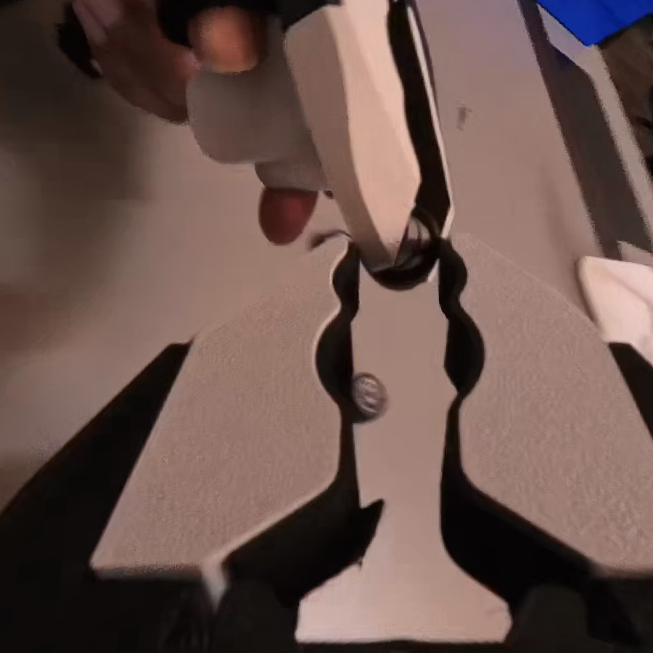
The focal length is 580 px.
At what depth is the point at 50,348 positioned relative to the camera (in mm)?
200

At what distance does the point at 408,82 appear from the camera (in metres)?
0.161

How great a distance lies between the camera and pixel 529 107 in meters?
0.504

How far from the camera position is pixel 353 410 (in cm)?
25.2

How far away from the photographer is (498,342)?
92mm

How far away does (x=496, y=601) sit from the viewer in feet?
0.873
